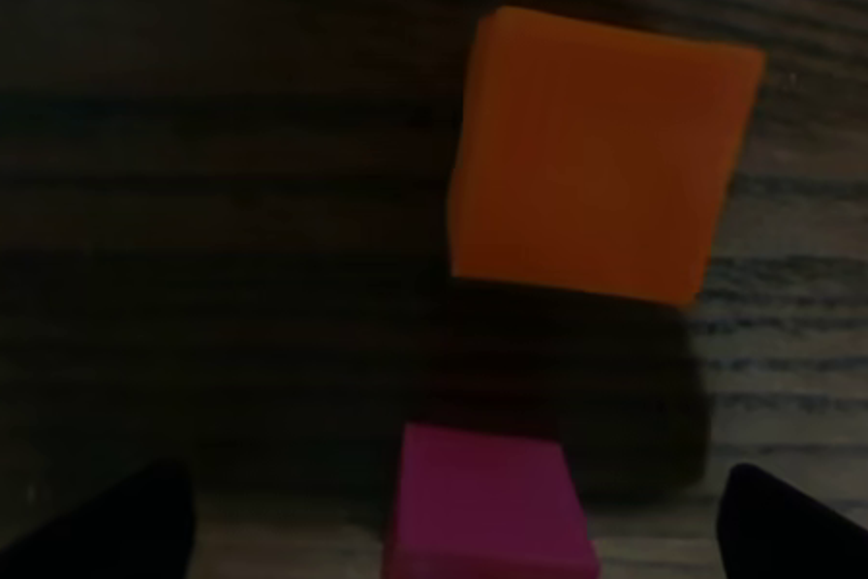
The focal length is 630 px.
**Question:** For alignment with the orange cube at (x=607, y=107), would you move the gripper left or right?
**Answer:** right

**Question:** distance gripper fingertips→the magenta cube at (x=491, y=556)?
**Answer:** 20 millimeters

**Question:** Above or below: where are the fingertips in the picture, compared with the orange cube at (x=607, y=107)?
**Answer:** below

